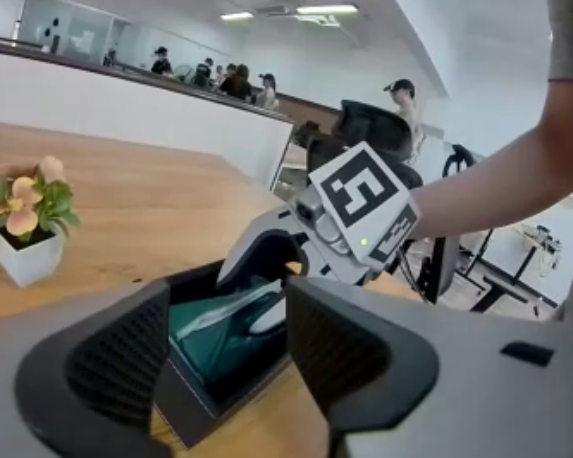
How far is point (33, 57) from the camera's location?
408mm

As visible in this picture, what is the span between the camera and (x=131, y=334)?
89mm

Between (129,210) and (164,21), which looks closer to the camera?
(129,210)

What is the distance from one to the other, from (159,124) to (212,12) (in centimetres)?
552.7

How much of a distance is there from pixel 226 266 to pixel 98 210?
32.3 centimetres

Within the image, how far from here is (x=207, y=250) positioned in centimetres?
47.6

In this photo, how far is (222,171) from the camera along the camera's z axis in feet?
3.01

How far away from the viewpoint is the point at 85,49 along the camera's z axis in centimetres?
340.1

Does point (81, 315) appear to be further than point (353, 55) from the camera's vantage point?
No

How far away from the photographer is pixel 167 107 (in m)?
0.81

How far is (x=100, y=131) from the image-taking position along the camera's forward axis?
2.267 feet

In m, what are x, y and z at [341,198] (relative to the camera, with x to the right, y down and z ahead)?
(0.047, -0.024, 0.225)

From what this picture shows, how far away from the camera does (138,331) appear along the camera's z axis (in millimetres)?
94

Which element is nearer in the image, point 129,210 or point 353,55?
point 129,210

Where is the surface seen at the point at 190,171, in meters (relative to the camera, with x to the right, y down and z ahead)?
(-0.308, -0.178, 0.784)

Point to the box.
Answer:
[193, 396]

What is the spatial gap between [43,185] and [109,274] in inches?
6.15

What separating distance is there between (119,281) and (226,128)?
919 mm
